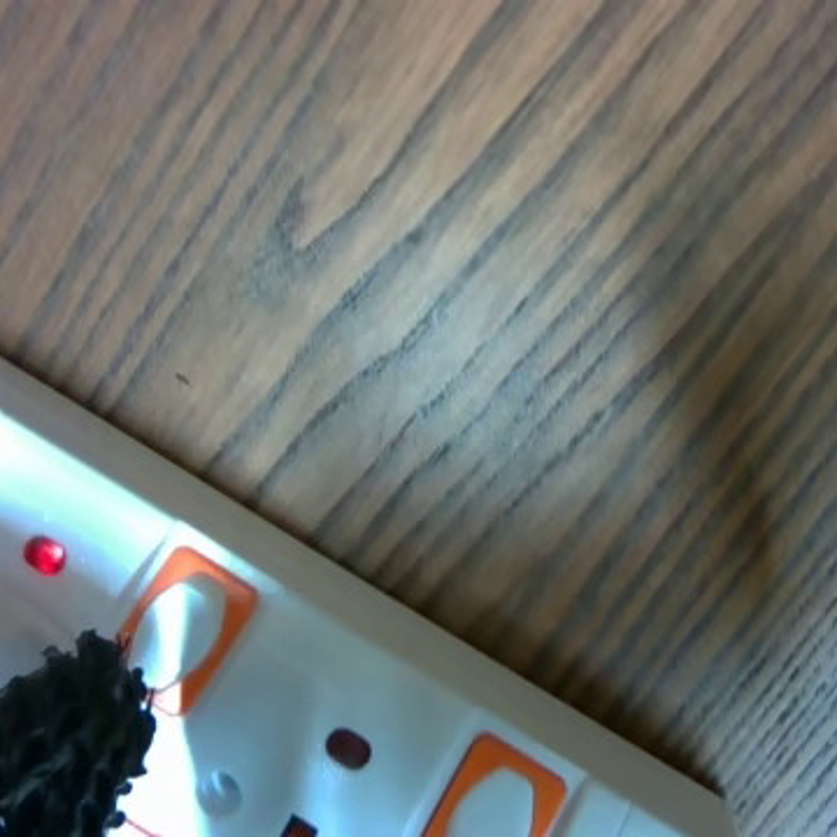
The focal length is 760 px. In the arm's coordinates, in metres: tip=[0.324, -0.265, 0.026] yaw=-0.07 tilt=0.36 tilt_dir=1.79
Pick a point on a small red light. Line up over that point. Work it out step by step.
Small red light: pixel (45, 554)
Going straight down, the gripper lands at: (542, 603)
Offset right in the picture ≈ -0.073 m
Offset up in the picture ≈ 0.011 m
Picture right, in the arm's axes = (cos(yaw), sin(yaw)) = (cos(-0.07), sin(-0.07)) = (0.998, -0.070)
Picture up, in the arm's axes = (-sin(yaw), cos(yaw)) = (0.070, 0.998)
Move = offset right × picture right + offset up × picture up = -0.073 × (0.998, -0.070) + 0.011 × (0.070, 0.998) = (-0.072, 0.016) m
Target = tip + move = (0.324, -0.265) + (-0.072, 0.016) = (0.252, -0.249) m
Length of the move = √((-0.072)² + 0.016²) = 0.074 m
Lined up before moving (within 0.02 m)? 0.074 ≥ 0.02, so no
